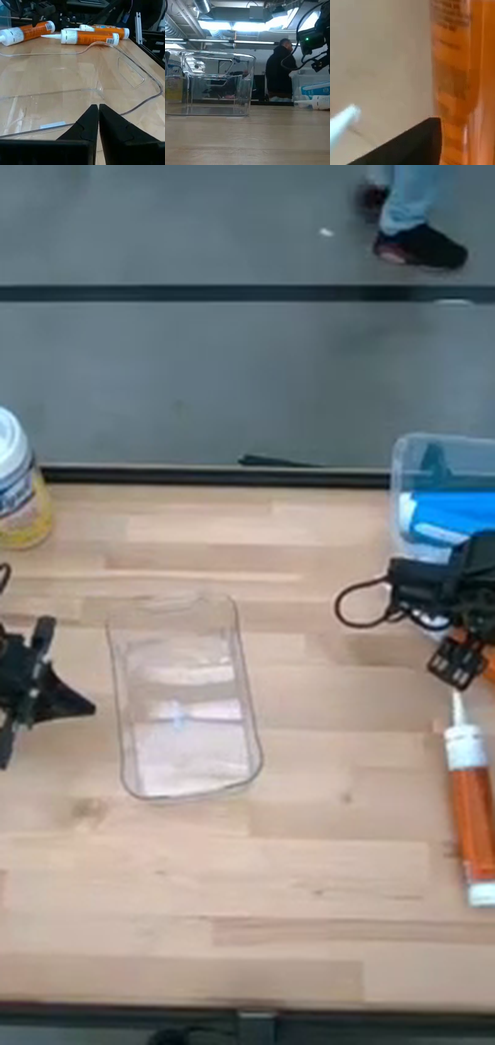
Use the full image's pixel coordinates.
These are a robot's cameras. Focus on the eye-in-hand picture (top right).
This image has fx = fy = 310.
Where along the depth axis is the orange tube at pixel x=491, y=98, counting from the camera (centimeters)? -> 10.5 centimeters.
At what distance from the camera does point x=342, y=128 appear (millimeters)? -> 168 millimeters.
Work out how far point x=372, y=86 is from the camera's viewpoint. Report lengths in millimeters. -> 161 millimeters.
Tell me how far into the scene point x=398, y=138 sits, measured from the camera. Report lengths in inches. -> 3.6 inches.
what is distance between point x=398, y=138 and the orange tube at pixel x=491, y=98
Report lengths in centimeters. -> 3.5 centimeters.
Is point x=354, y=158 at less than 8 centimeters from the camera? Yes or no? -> No.
